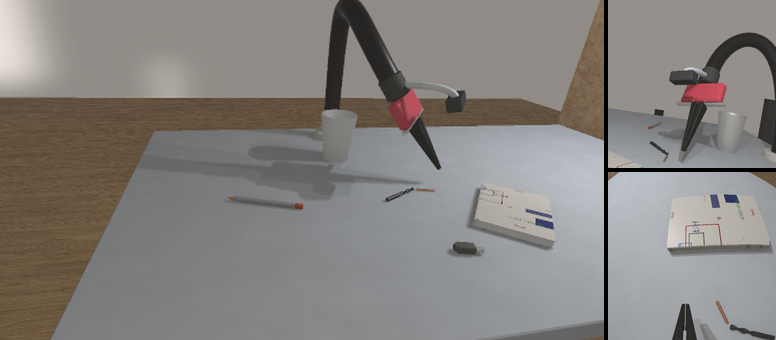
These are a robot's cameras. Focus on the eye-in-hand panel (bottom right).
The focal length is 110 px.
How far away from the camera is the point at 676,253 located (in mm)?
196

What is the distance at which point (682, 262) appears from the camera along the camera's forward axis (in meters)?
0.189

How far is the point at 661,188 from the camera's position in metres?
0.276

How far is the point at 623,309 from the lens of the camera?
0.170 metres

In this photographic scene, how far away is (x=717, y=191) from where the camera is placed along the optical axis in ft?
0.800

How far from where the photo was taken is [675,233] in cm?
19.4

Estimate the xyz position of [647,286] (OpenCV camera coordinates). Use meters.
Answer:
(-0.077, 0.052, 0.181)

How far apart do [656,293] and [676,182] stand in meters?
0.290

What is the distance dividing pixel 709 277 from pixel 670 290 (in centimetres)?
6.5

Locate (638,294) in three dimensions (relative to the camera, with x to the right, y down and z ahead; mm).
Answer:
(-93, 67, 177)

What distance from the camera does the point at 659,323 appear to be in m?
0.156

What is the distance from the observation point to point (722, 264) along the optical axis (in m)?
0.179

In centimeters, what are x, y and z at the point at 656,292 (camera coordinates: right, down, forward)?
(-5.9, 6.0, 17.5)

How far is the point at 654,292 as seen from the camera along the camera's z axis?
0.576ft

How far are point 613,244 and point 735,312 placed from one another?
0.288 m

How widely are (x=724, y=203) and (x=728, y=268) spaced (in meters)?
0.129

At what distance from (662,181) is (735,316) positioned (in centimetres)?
38.4
